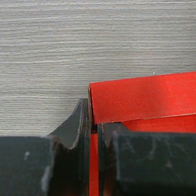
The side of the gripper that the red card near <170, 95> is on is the right.
